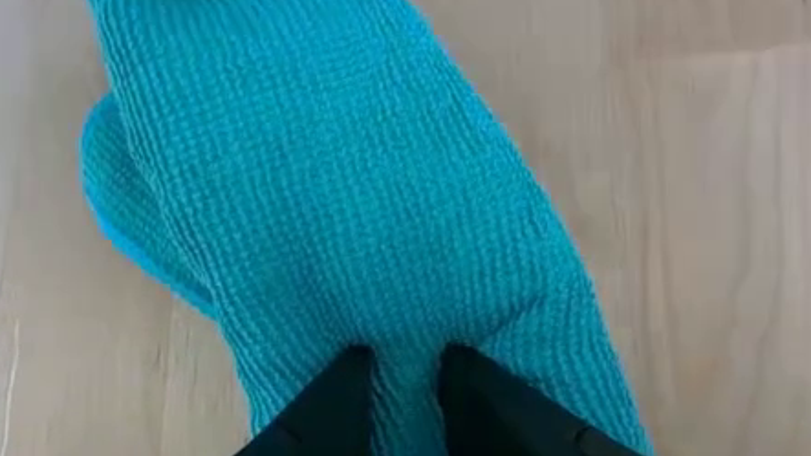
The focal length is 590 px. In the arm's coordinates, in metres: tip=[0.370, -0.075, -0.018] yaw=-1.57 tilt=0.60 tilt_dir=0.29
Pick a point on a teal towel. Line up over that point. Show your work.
Teal towel: pixel (346, 187)
Going straight down, the gripper lands at: (405, 385)
Gap right in the picture ≈ -0.007 m
Gap up in the picture ≈ 0.033 m
Picture right, in the arm's axes = (cos(yaw), sin(yaw)) = (cos(-1.57), sin(-1.57)) = (0.001, -1.000)
Picture up, in the arm's axes = (-sin(yaw), cos(yaw)) = (1.000, 0.001)
Move = gap right × picture right + gap up × picture up = -0.007 × (0.001, -1.000) + 0.033 × (1.000, 0.001) = (0.033, 0.007) m
Target = tip + move = (0.370, -0.075) + (0.033, 0.007) = (0.403, -0.068) m
Length of the move = √(0.033² + 0.007²) = 0.034 m
Lined up before the move (within 0.02 m)? 0.034 ≥ 0.02, so no
